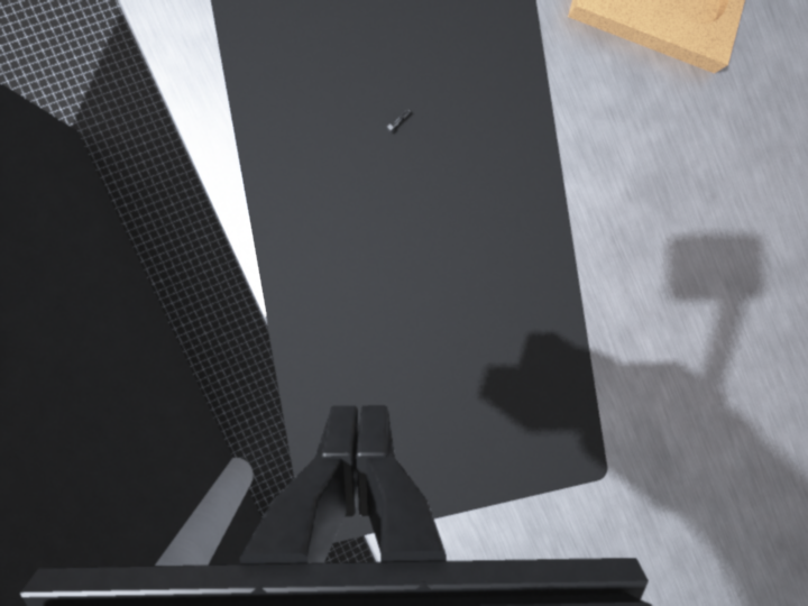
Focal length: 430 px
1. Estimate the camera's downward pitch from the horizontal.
83 deg.
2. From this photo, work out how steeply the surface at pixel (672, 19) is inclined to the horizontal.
0 deg.
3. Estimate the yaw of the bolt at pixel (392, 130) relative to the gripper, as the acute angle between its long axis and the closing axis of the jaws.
44 deg.
